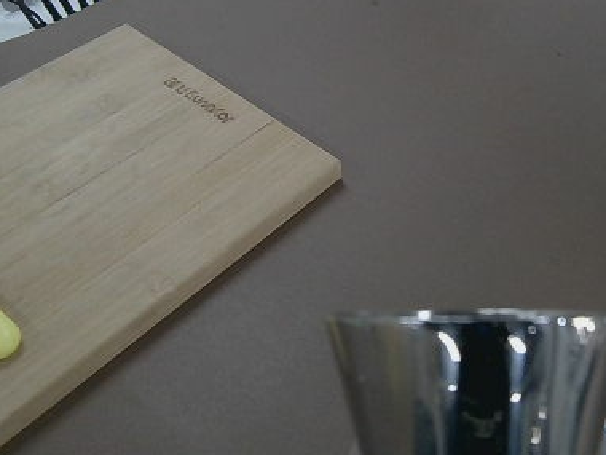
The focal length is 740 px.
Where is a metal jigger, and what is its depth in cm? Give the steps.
Location: (479, 406)
Opposite edges: (358, 433), (602, 433)
Span in the image = 602 - 358 = 244 px
Physical span: about 4.4 cm
Distance from the camera = focal length * physical span / span in the image = 740 * 4.4 / 244 = 13.3 cm
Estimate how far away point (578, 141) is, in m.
0.549
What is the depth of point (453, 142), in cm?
54.3
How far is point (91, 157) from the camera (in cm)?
49.5
